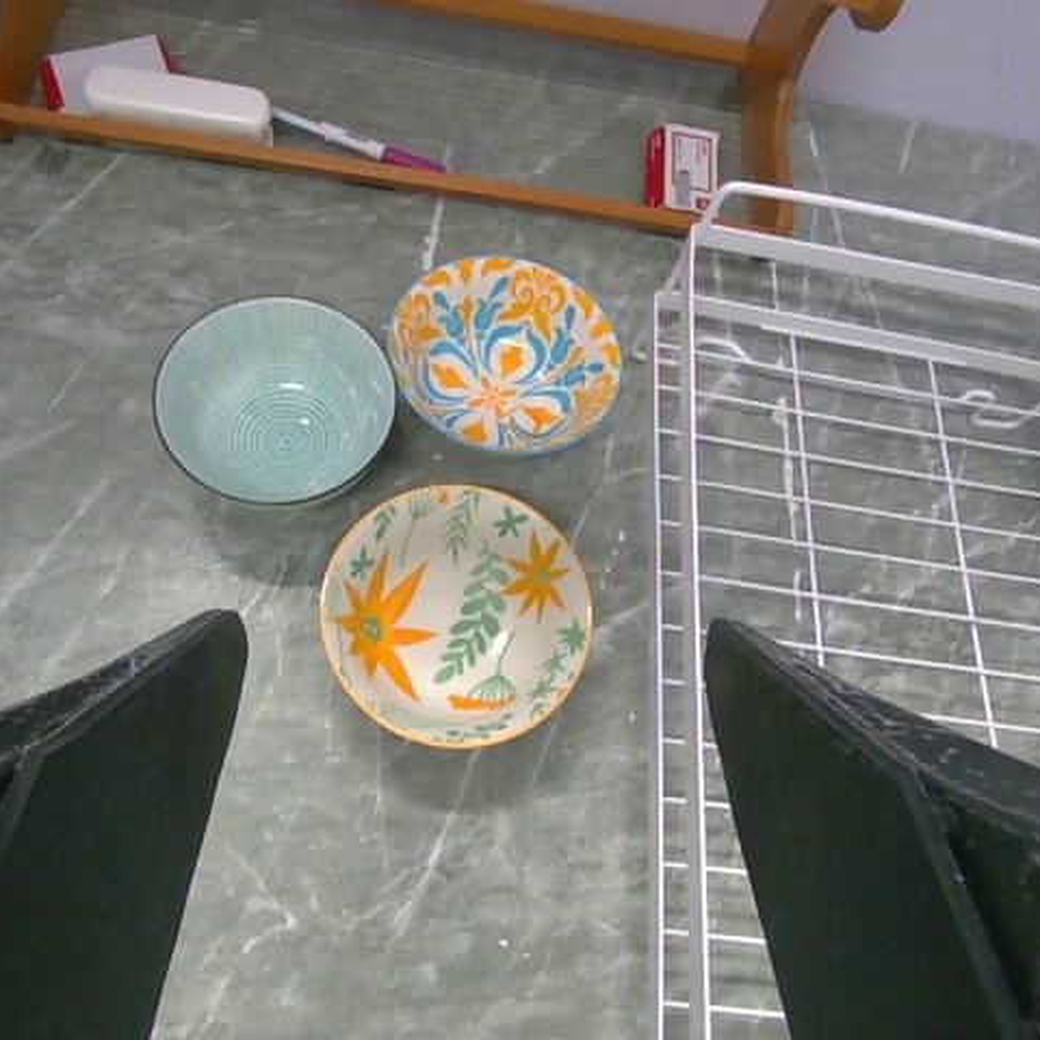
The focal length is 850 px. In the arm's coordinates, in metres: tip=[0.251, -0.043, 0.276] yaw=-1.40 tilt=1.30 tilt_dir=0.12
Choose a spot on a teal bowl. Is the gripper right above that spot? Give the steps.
Teal bowl: at (271, 388)
Where the gripper would land: (389, 802)
Gap right in the picture ≈ -0.070 m
Gap up in the picture ≈ 0.193 m
Picture right, in the arm's axes = (cos(yaw), sin(yaw)) = (cos(-1.40), sin(-1.40)) = (0.170, -0.985)
Picture up, in the arm's axes = (-sin(yaw), cos(yaw)) = (0.985, 0.170)
Move = gap right * picture right + gap up * picture up = -0.070 * (0.170, -0.985) + 0.193 * (0.985, 0.170) = (0.178, 0.102) m
New position = tip + move = (0.251, -0.043) + (0.178, 0.102) = (0.429, 0.059) m
Length of the move = sqrt(0.178^2 + 0.102^2) = 0.205 m
Lined up (within 0.02 m)? 0.205 >= 0.02, so no
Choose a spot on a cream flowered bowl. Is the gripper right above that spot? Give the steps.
Cream flowered bowl: at (453, 590)
Where the gripper would land: (389, 802)
Gap right in the picture ≈ 0.027 m
Gap up in the picture ≈ 0.101 m
Picture right, in the arm's axes = (cos(yaw), sin(yaw)) = (cos(-1.40), sin(-1.40)) = (0.170, -0.985)
Picture up, in the arm's axes = (-sin(yaw), cos(yaw)) = (0.985, 0.170)
Move = gap right * picture right + gap up * picture up = 0.027 * (0.170, -0.985) + 0.101 * (0.985, 0.170) = (0.104, -0.009) m
New position = tip + move = (0.251, -0.043) + (0.104, -0.009) = (0.355, -0.052) m
Length of the move = sqrt(0.104^2 + (-0.009)^2) = 0.104 m
Lined up (within 0.02 m)? 0.104 >= 0.02, so no
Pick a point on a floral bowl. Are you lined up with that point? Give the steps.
Floral bowl: at (503, 347)
Where the gripper would land: (389, 802)
Gap right in the picture ≈ 0.052 m
Gap up in the picture ≈ 0.246 m
Picture right, in the arm's axes = (cos(yaw), sin(yaw)) = (cos(-1.40), sin(-1.40)) = (0.170, -0.985)
Picture up, in the arm's axes = (-sin(yaw), cos(yaw)) = (0.985, 0.170)
Move = gap right * picture right + gap up * picture up = 0.052 * (0.170, -0.985) + 0.246 * (0.985, 0.170) = (0.251, -0.009) m
New position = tip + move = (0.251, -0.043) + (0.251, -0.009) = (0.502, -0.052) m
Length of the move = sqrt(0.251^2 + (-0.009)^2) = 0.251 m
Lined up (within 0.02 m)? 0.251 >= 0.02, so no
